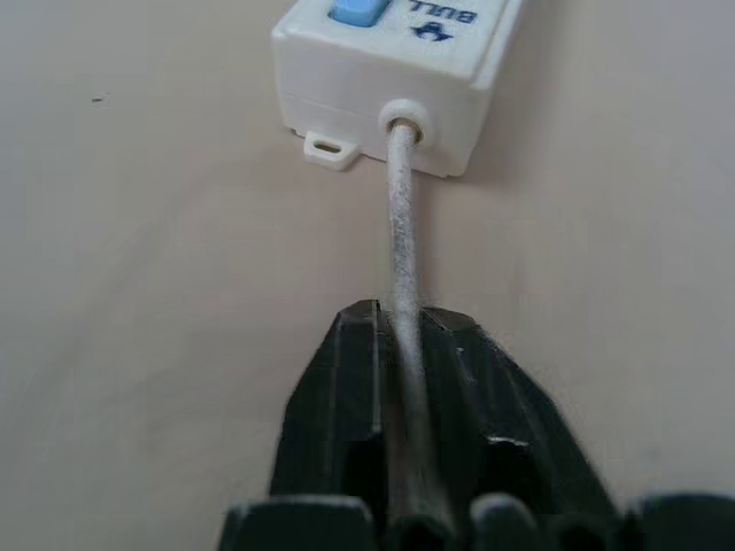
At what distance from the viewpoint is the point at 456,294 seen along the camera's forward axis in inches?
4.40

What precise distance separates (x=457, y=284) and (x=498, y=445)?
5.6 centimetres

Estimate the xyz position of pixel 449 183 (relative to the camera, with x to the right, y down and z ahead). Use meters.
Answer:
(0.026, -0.026, 0.132)

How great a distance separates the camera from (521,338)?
4.19 inches

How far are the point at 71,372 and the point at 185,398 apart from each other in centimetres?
2.7

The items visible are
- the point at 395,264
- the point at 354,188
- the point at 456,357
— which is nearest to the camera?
the point at 456,357

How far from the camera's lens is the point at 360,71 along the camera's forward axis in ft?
0.379

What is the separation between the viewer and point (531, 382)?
0.069 meters

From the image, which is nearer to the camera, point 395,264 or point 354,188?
point 395,264

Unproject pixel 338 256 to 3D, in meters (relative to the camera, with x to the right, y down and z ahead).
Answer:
(-0.006, -0.005, 0.117)

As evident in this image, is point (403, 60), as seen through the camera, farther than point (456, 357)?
Yes

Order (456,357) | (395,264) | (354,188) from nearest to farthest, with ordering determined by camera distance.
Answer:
(456,357), (395,264), (354,188)

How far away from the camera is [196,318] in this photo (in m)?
0.106

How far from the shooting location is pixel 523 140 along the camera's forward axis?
0.142 m

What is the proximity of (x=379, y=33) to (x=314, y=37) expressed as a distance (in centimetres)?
1.7

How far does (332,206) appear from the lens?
12.6 centimetres

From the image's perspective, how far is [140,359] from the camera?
100mm

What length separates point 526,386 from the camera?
0.224 feet

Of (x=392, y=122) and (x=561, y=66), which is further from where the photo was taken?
(x=561, y=66)

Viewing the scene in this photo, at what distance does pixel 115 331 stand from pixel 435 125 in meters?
0.094

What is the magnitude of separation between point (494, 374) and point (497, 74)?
0.083 meters

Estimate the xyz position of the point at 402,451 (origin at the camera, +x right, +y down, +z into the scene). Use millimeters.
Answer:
(7, 32, 81)

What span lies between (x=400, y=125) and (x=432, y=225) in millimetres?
28
